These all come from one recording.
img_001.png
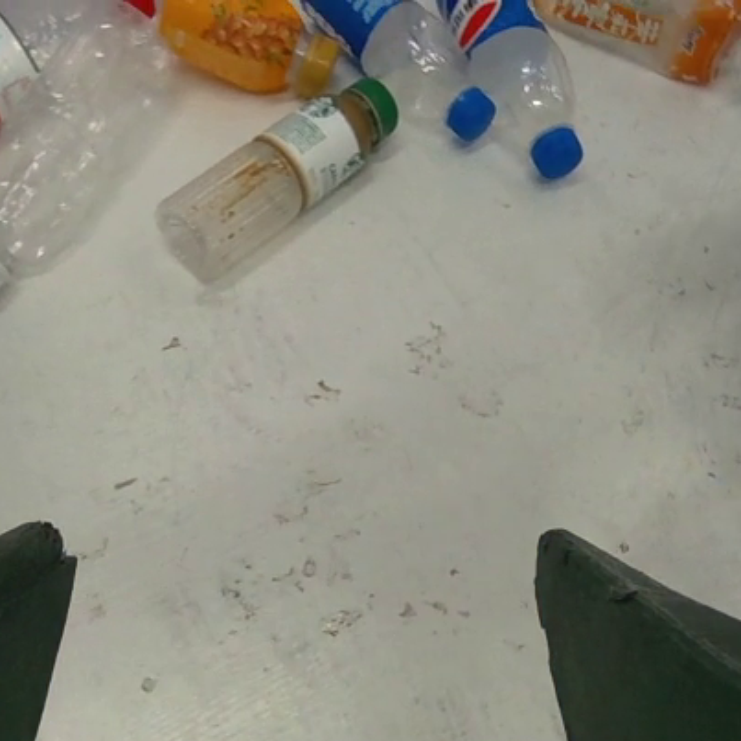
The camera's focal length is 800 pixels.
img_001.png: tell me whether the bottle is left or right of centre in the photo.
left
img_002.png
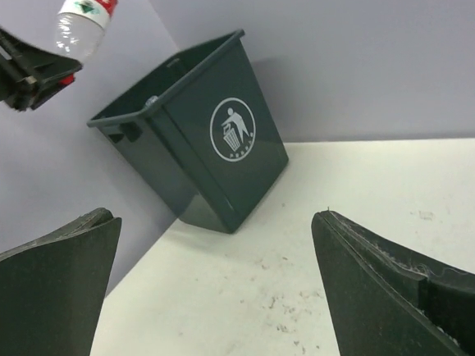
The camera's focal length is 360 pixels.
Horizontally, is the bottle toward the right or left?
left
